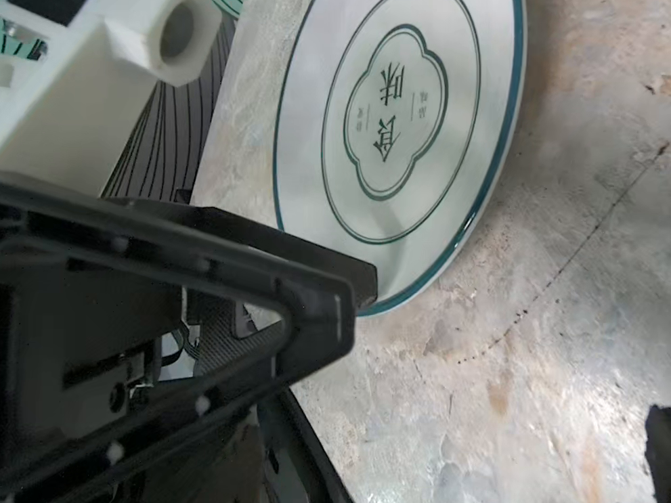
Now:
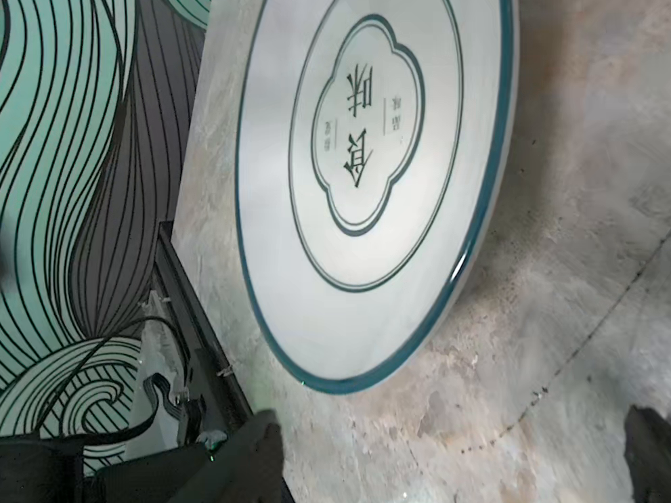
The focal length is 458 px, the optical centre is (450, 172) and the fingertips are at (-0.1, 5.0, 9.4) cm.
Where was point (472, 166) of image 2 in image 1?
[483, 149]
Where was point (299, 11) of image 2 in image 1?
[343, 15]
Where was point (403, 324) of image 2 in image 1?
[416, 269]
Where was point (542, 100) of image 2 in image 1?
[537, 103]
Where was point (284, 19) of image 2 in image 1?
[329, 21]
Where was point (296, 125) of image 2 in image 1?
[331, 109]
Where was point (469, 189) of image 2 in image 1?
[479, 166]
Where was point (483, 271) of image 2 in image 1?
[485, 228]
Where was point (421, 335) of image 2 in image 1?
[429, 277]
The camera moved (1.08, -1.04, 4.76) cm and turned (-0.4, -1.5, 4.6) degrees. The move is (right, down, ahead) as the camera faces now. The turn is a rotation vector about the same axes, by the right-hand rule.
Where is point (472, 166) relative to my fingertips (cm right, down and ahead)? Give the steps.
Same point in image 1: (483, 149)
Lens distortion: small
With the camera's turn undone = (483, 149) rotated by (0.4, 1.5, -4.6) degrees = (493, 143)
Shift in y = 143 - 166 = -23 px
Pixels from centre = 143 - 172 = -29 px
Depth = (focal length · move down - pixels from centre · move ahead) / shift = (458 · (-1.04) - (-29) · 4.76) / (-23) = (-476.32 - (-138.04)) / (-23) = -338.28 / (-23) = 14.7 cm
Right of the camera = (x - centre x) · depth / focal length = (472 - 450) · 14.7 / 458 = 0.7 cm
Down from the camera = (y - centre y) · depth / focal length = (166 - 172) · 14.7 / 458 = -0.2 cm
From the fingertips = (right, down, depth) - fingertips = (0.7, -0.2, 14.7) - (-0.1, 5.0, 9.4) = (0.8, -5.2, 5.3) cm
Would closing now pinch that exact spot? no
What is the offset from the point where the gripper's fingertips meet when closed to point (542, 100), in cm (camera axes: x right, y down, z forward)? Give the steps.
Same point in image 1: (537, 103)
Lens distortion: small
With the camera's turn undone = (537, 103) rotated by (0.4, 1.5, -4.6) degrees = (544, 92)
Shift in y = 92 - 100 = -8 px, too small to triangulate
Depth by eye ≈ 13.4 cm
Right of the camera = (x - centre x) · depth / focal length = (542 - 450) · 13.4 / 458 = 2.7 cm
Down from the camera = (y - centre y) · depth / focal length = (100 - 172) · 13.4 / 458 = -2.1 cm
From the fingertips = (right, down, depth) - fingertips = (2.7, -2.1, 13.4) - (-0.1, 5.0, 9.4) = (2.8, -7.1, 4.0) cm
Would closing now pinch that exact spot? no
